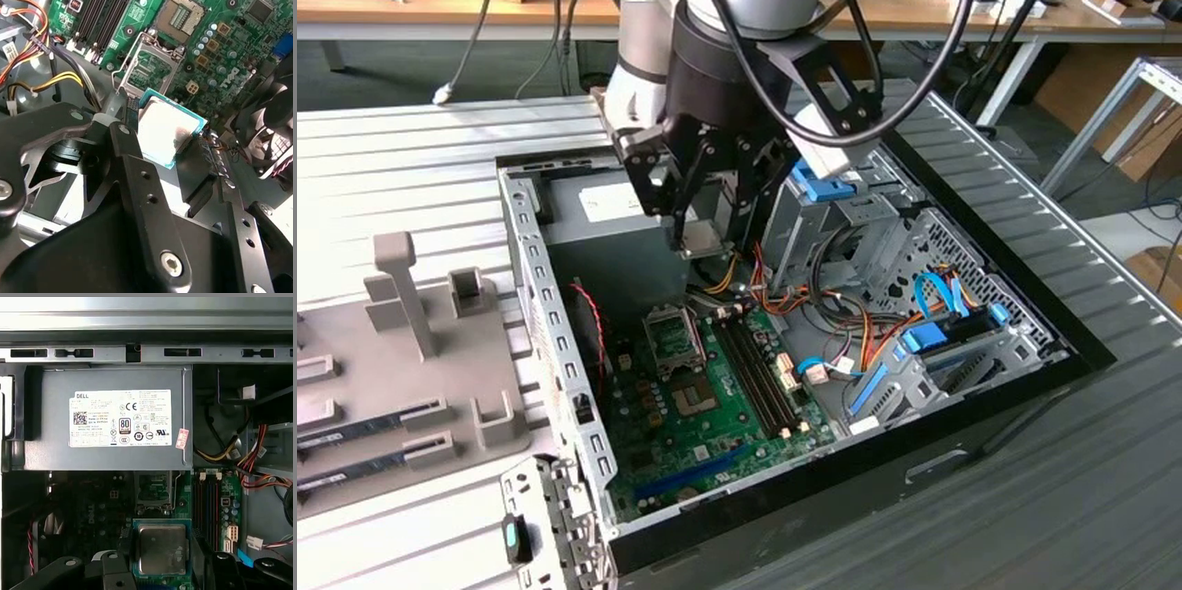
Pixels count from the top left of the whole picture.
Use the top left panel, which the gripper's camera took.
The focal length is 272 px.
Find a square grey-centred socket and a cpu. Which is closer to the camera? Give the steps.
Square grey-centred socket: at (180, 16), depth ~ 27.1 cm
Cpu: at (165, 133), depth ~ 15.0 cm
Comparison: 15.0 < 27.1
Closer to the camera: cpu
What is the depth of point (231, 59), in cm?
29.4
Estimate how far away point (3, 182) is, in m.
0.066
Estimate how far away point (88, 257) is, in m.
0.062
